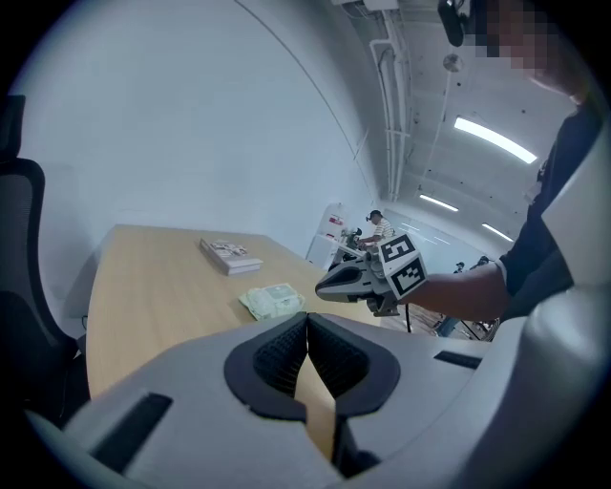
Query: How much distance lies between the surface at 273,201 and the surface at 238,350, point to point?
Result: 46.0 in or so.
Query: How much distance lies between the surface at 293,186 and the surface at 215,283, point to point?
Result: 42.1 in or so.
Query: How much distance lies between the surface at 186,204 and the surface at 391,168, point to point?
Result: 144.2 in or so.
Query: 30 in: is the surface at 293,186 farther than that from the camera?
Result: Yes.
